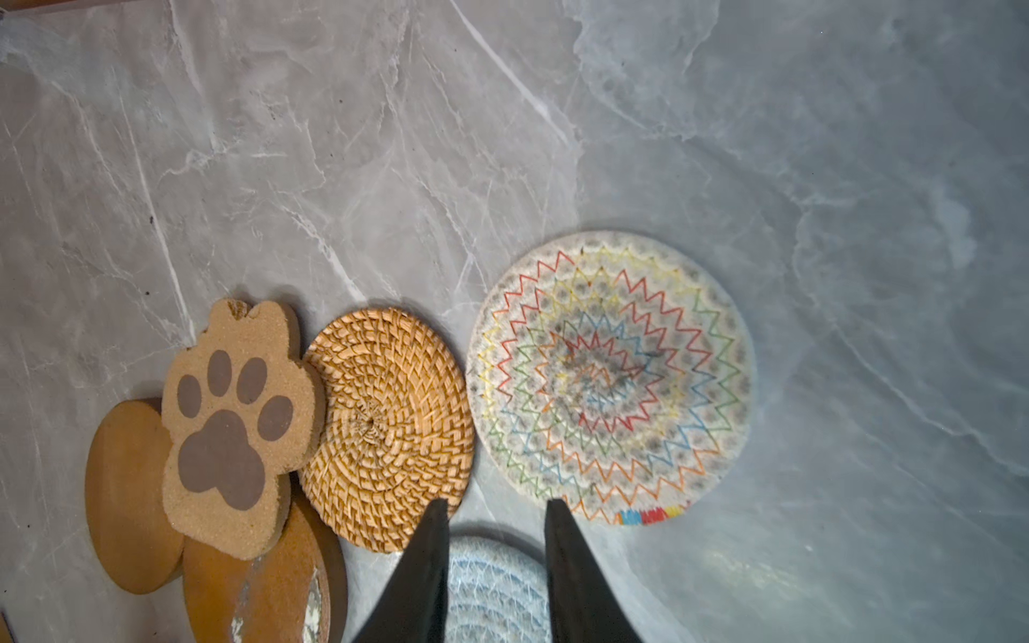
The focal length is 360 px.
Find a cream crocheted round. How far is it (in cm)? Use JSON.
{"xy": [610, 378], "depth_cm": 14.1}
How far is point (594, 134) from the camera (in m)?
0.15
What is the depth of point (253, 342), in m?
0.19
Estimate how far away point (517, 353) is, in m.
0.15
